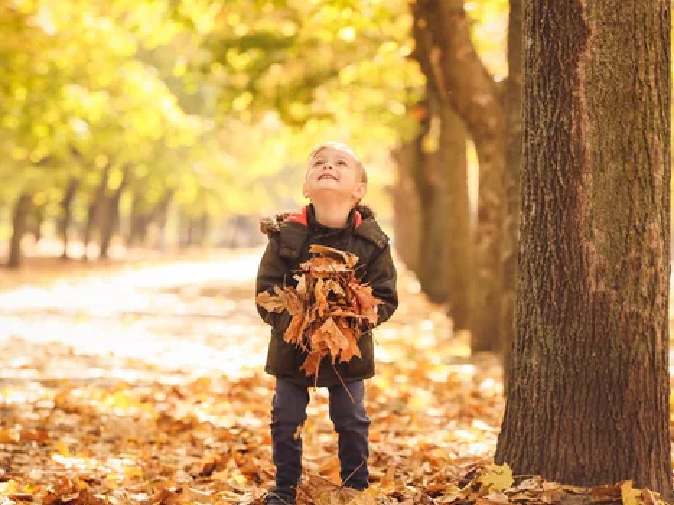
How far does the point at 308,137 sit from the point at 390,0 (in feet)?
46.1

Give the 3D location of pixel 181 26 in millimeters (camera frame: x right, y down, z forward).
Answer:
(-2092, -3031, 13810)

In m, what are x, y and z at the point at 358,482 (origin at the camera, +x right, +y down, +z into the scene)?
(0.10, 1.11, 4.97)

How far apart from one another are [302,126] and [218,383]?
10710mm

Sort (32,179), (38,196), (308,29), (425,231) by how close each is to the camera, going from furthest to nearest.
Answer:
(38,196) → (32,179) → (425,231) → (308,29)

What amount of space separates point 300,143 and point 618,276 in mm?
24870

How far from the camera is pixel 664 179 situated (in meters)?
4.59

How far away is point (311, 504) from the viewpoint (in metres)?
4.71

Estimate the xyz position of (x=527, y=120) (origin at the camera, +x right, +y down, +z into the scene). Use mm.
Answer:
(876, -607, 4745)

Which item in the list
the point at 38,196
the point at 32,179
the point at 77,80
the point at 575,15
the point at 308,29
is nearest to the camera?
the point at 575,15

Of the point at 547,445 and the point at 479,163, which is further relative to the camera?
the point at 479,163

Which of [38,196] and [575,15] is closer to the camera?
[575,15]

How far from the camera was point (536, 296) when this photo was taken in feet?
15.5

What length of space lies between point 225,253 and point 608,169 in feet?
232

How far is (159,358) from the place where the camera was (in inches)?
479

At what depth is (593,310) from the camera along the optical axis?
456 centimetres

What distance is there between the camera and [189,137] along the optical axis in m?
39.9

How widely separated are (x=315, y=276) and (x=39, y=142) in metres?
26.2

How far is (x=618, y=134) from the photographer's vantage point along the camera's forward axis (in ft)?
14.8

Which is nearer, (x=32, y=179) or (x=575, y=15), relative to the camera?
(x=575, y=15)

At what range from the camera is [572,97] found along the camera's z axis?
4.54 m

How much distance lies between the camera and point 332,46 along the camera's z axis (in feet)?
58.9

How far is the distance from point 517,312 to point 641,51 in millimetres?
1309
